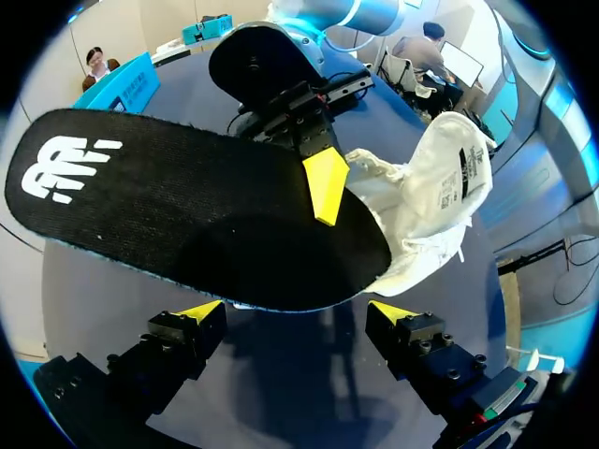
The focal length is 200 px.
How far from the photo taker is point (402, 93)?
143.1 cm

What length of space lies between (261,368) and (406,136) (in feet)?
1.37

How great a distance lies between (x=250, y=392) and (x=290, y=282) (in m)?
0.16

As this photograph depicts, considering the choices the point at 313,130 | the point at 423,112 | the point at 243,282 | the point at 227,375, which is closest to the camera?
the point at 243,282

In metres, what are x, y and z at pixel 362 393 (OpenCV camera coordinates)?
(0.069, 0.175, 0.149)

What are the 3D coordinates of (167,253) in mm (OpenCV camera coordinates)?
(-41, 8, 52)

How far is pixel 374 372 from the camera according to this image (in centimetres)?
15.9

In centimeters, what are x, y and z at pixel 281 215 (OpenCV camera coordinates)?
(-0.7, -0.6, 8.5)

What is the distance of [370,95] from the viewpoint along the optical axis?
13.76 inches

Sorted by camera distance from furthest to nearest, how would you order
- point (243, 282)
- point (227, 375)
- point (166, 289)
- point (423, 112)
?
point (423, 112) > point (166, 289) > point (227, 375) > point (243, 282)

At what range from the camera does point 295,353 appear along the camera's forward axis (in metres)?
0.17

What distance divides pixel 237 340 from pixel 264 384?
0.06m

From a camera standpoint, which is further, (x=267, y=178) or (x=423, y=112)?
(x=423, y=112)

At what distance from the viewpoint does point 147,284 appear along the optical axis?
0.587 ft

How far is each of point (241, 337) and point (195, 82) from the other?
56.1cm

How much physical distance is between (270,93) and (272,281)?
0.14 m

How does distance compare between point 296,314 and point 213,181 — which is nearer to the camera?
point 213,181

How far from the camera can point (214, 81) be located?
0.11 metres

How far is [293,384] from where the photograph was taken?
152 millimetres

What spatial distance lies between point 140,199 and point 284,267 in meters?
0.06

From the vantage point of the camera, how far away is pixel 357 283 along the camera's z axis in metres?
0.11

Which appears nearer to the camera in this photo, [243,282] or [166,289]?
[243,282]

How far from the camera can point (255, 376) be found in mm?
154
